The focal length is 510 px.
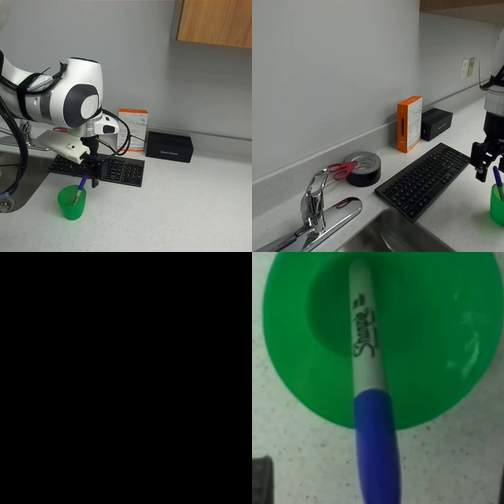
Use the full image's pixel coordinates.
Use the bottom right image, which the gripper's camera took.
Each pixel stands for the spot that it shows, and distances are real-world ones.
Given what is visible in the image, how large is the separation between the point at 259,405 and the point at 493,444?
11.9 cm

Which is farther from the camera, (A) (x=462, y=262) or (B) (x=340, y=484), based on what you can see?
(B) (x=340, y=484)

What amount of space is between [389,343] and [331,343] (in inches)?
1.16

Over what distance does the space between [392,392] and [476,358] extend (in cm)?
3.2

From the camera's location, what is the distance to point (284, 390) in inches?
9.74

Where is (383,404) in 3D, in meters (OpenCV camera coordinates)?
(0.001, 0.009, 0.166)

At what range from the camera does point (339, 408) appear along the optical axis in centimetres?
18.0

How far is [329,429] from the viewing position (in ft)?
0.836

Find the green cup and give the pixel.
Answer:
(431,307)

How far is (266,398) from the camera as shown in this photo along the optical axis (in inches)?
9.71

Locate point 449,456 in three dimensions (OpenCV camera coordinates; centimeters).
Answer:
(3.5, 4.0, 26.6)

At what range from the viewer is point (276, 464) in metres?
0.254

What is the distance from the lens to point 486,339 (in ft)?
0.597

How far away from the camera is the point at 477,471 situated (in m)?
0.270

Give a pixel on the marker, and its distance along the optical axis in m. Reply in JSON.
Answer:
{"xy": [377, 459], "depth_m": 0.153}

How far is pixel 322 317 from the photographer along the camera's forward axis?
9.40 inches

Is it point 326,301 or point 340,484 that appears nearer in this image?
point 326,301

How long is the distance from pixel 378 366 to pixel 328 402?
0.021 m
